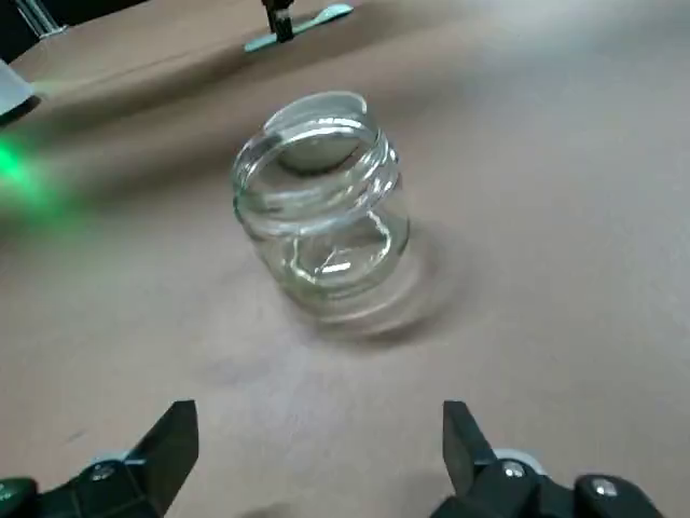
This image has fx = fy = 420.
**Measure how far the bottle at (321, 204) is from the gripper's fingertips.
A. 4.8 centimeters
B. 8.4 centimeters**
B

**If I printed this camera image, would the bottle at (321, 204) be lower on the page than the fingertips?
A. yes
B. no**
B

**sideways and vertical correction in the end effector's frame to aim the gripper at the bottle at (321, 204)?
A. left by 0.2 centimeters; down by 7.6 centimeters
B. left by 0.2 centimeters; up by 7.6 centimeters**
B

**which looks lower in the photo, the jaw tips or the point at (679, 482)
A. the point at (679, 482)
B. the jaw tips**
A

